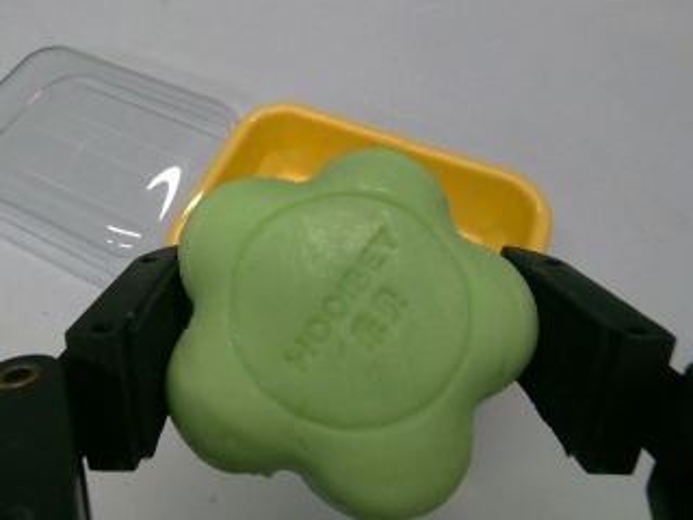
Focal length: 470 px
The z-distance from the camera to the green flower-shaped soap located at <347, 330> is three inches.
From the lens, the dish located at <321, 141> is about eight inches away.
From the viewpoint of this photo, the spot at pixel <642, 241> is nine inches away.
The spot at pixel <278, 133> sits eight inches from the camera.
The spot at pixel <592, 319> appears at a camera distance of three inches.
